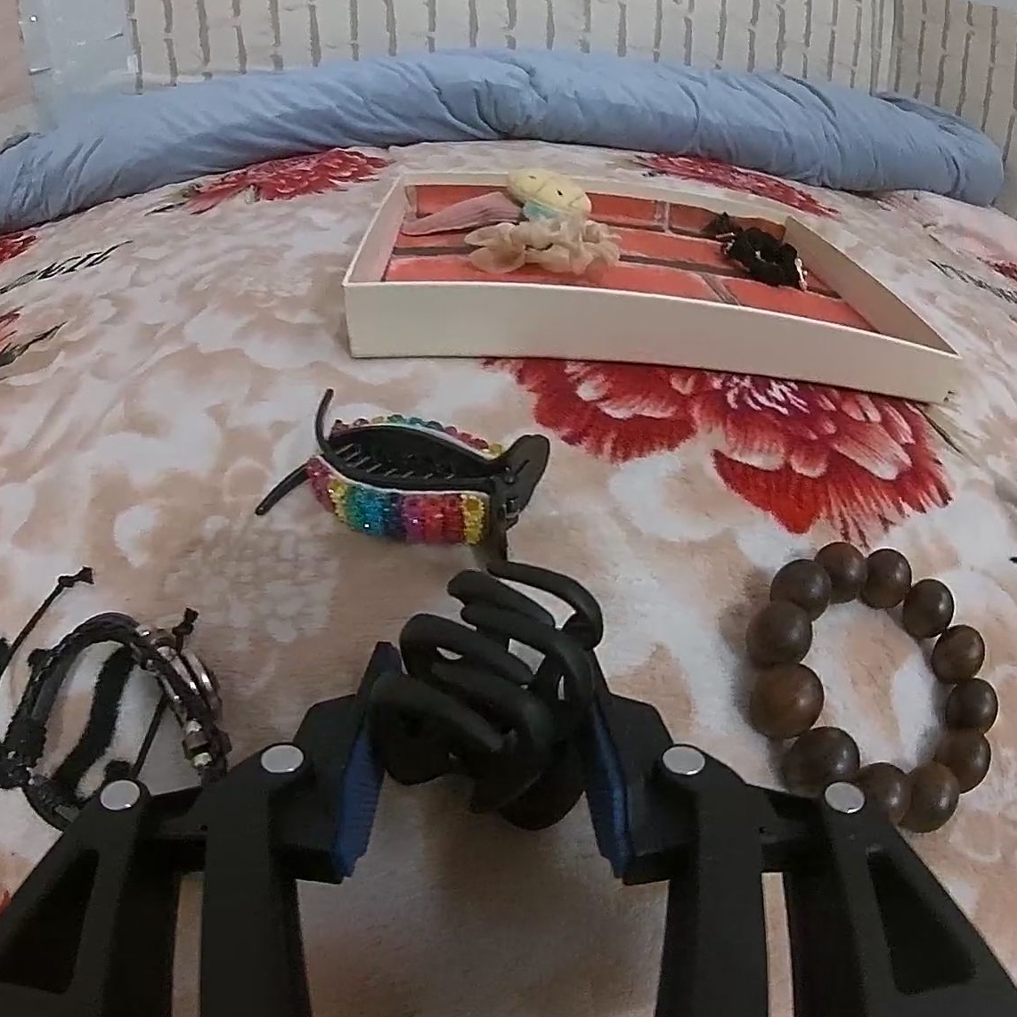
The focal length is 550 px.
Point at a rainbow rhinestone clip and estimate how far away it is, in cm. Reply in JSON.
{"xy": [401, 488], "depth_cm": 15.3}
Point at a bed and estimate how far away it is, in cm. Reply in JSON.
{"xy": [142, 310], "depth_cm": 27.9}
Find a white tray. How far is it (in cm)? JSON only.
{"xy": [646, 346], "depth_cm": 22.0}
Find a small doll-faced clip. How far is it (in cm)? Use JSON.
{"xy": [548, 191], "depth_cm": 31.8}
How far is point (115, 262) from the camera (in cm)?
36.1
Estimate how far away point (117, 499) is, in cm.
16.9
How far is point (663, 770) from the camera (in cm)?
7.2
